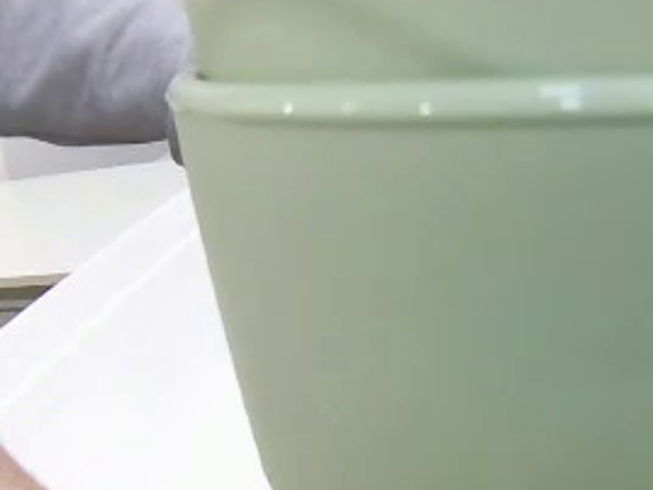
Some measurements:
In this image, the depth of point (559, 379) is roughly 6.0cm.
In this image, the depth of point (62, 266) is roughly 112.6cm.
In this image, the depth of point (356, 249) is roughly 6.2cm.
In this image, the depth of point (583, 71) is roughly 5.4cm.
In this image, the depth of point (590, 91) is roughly 5.3cm.
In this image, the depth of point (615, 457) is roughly 6.1cm.
